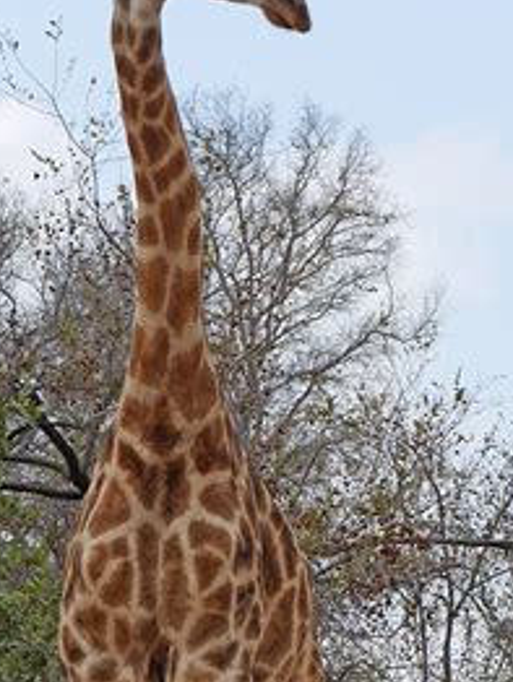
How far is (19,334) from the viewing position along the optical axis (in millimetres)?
37797

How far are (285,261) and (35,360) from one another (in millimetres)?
5493

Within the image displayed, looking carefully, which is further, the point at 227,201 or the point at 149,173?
the point at 227,201

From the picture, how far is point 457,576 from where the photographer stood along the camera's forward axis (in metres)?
32.9

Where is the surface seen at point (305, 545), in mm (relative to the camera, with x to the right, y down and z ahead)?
(279, 1153, 29401)

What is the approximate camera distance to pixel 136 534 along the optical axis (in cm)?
1658

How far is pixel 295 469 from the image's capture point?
32492mm

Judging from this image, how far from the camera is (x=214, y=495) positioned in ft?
55.1

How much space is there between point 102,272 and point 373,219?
11.3 meters

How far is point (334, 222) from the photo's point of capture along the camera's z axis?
43.9 meters

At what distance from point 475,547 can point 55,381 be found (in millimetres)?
3244

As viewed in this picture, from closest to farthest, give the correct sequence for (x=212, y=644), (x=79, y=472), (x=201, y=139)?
(x=212, y=644) < (x=79, y=472) < (x=201, y=139)

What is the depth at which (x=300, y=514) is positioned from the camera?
30094 mm

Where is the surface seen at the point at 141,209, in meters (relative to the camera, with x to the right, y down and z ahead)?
(-0.38, -0.44, 17.41)

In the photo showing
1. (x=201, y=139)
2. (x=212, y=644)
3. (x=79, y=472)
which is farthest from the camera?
(x=201, y=139)

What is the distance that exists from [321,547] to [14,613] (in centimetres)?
907

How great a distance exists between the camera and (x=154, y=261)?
17219 millimetres

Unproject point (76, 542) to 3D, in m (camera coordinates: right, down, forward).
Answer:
(-0.58, 0.66, 16.95)

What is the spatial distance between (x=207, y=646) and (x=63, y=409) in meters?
15.7

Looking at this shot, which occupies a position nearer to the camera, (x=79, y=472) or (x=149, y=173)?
(x=149, y=173)

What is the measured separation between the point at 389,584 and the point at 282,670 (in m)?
12.4

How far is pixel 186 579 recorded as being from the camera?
1642cm

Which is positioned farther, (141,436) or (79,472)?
(79,472)
